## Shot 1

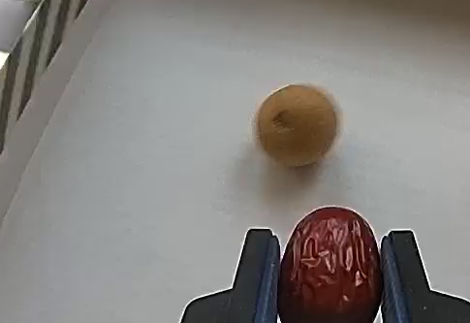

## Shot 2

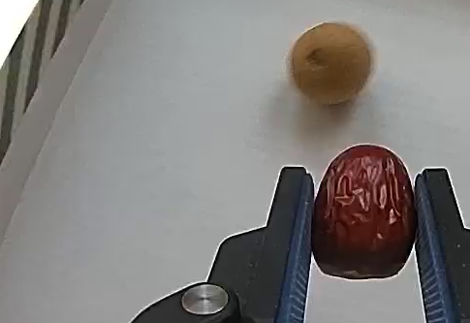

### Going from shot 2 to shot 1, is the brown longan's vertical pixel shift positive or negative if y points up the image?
negative

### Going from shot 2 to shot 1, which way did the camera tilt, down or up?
up

